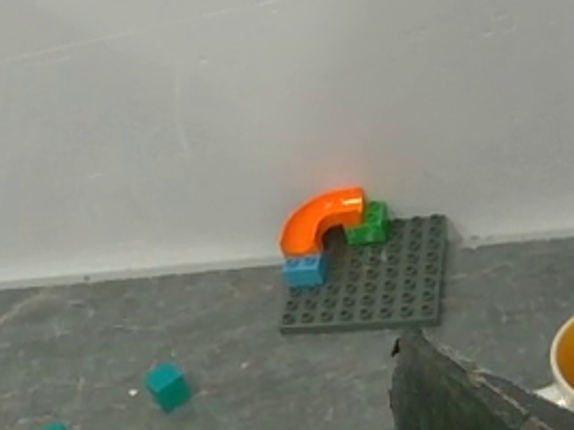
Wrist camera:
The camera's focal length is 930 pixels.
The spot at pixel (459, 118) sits 76.6 cm from the camera.
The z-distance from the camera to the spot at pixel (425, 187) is 80.9 cm.
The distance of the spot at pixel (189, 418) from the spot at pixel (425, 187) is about 27.7 cm.
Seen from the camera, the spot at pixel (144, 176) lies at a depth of 85.3 cm.
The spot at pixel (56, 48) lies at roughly 78.7 cm from the camera.
